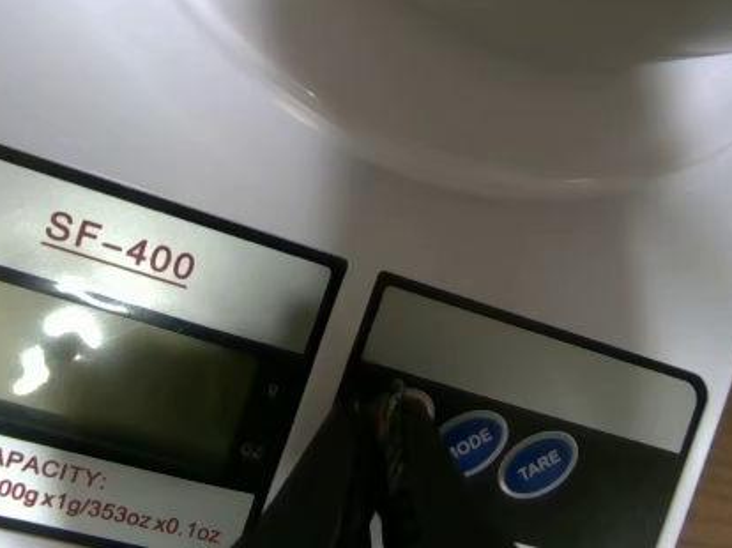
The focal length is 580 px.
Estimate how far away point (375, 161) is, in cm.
9.2
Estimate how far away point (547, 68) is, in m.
0.09
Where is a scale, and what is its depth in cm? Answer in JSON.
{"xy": [76, 73], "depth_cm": 8.7}
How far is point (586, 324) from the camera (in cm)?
10.3
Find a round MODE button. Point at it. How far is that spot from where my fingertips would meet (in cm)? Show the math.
Where the fingertips would meet: pixel (373, 433), depth ≈ 9.5 cm
Round MODE button: pixel (472, 439), depth ≈ 10.0 cm
Ahead = object depth - fingertip depth = 10.0 - 9.5 = 0.5 cm
Right of the fingertips ≈ 1.7 cm
Down from the fingertips ≈ 0.3 cm
Total distance = sqrt(ahead^2 + right^2 + down^2) = sqrt(0.5^2 + 1.7^2 + 0.3^2) = 1.8 cm
